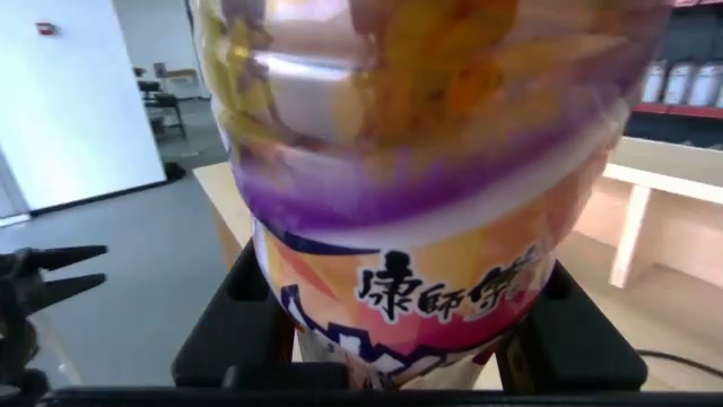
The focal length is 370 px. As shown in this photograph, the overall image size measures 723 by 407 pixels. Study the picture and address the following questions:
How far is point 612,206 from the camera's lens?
1.854 ft

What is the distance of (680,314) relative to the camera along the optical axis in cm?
46.2

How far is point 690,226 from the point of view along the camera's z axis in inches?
18.48

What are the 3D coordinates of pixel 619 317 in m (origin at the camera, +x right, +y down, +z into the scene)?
(0.336, 0.147, 0.469)

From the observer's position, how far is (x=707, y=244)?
463 millimetres

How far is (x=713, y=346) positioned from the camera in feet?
1.372

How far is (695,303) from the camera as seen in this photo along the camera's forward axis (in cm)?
47.6

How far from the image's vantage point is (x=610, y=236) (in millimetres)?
585

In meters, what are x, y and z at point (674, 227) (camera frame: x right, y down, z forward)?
(0.415, 0.033, 0.478)

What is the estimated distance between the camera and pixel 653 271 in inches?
20.73

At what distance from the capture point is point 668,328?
1.466 feet

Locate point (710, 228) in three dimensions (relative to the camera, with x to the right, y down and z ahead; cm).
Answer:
(44.0, 3.3, 45.6)
